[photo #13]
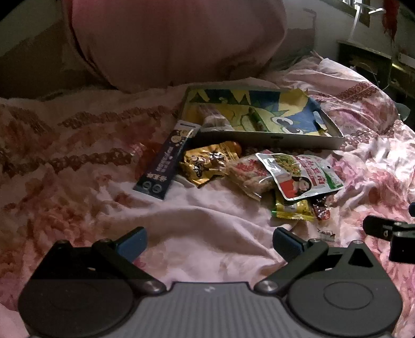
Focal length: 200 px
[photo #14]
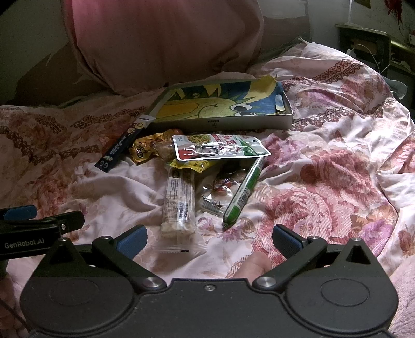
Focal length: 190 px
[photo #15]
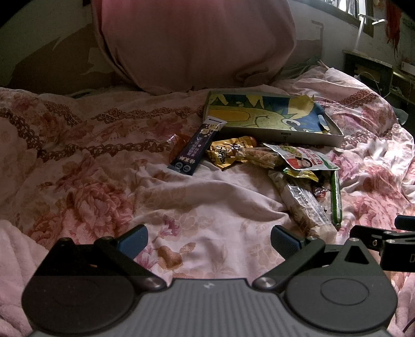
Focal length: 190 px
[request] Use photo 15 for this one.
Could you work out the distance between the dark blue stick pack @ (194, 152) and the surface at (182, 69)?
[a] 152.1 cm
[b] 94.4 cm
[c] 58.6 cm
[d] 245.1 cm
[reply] c
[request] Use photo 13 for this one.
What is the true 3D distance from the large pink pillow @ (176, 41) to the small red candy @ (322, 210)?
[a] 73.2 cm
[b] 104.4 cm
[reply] a
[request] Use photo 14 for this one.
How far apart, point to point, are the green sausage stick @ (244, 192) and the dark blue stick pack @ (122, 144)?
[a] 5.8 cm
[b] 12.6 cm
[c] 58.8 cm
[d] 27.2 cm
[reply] d
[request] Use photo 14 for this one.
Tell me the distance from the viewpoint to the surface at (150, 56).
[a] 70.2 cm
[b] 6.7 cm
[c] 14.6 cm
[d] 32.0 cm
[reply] a
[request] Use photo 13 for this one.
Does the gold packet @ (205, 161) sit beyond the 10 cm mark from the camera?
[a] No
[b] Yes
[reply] b
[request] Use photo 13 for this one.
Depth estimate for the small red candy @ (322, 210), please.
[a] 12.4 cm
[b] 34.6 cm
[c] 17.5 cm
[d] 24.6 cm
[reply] d
